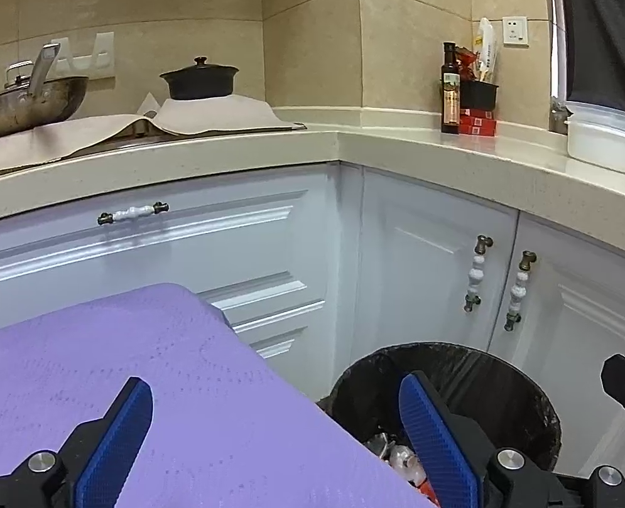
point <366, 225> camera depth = 30.1 inches
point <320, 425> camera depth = 10.9 inches
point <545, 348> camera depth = 18.1 inches
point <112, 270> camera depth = 23.3 inches
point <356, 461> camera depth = 9.6 inches
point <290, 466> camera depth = 9.3 inches
